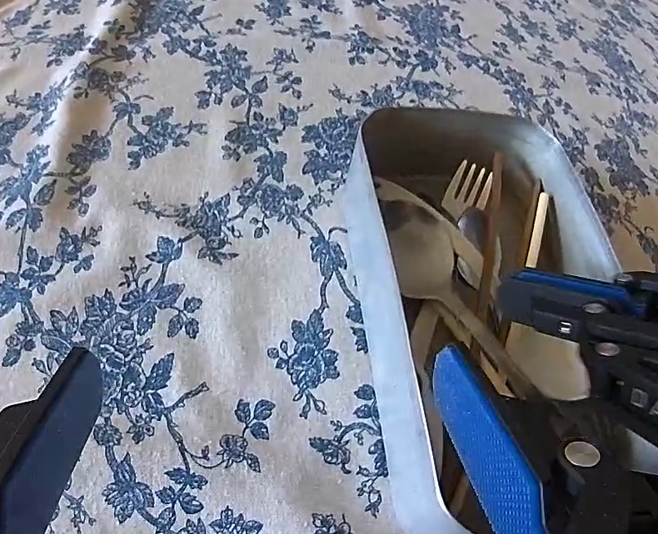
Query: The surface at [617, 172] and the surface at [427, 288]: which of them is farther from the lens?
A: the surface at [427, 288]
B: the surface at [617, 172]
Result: B
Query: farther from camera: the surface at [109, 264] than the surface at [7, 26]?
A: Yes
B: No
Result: B
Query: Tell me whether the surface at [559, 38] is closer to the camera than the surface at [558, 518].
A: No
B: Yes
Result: A
